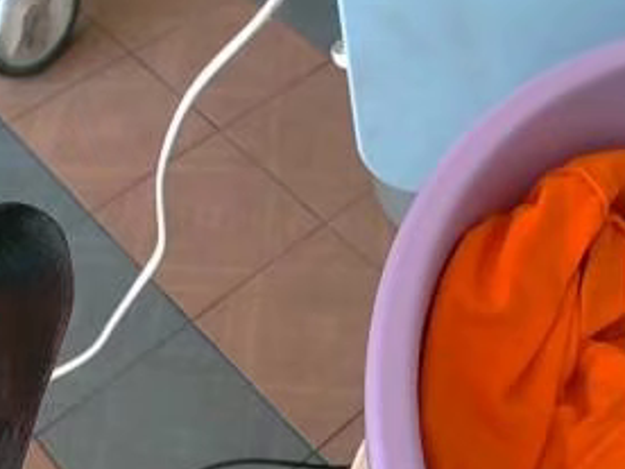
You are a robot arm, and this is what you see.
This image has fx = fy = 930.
- distance from camera to the spot at [501, 23]: 39.2 cm
- the spot at [87, 386] farther than the spot at [492, 64] by: 50.1 cm
- closest between the spot at [435, 78] and the spot at [100, 266]: The spot at [435, 78]
